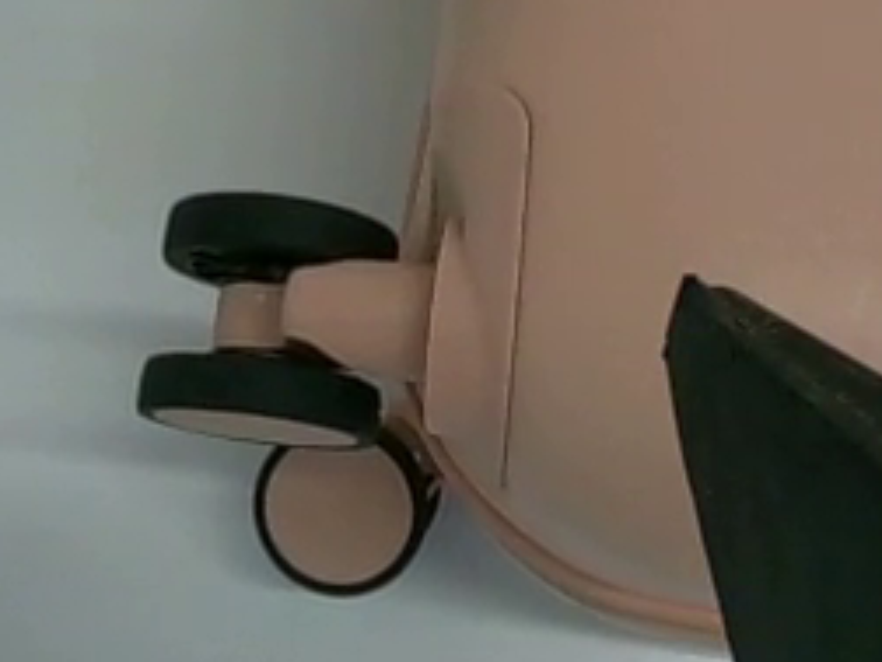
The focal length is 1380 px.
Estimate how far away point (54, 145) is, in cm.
53.8
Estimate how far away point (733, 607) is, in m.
0.127
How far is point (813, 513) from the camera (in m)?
0.106
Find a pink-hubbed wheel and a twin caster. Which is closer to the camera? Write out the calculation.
Pink-hubbed wheel: pixel (337, 509), depth ≈ 42.8 cm
Twin caster: pixel (253, 313), depth ≈ 31.2 cm
Compare the depths: 31.2 < 42.8
Closer to the camera: twin caster
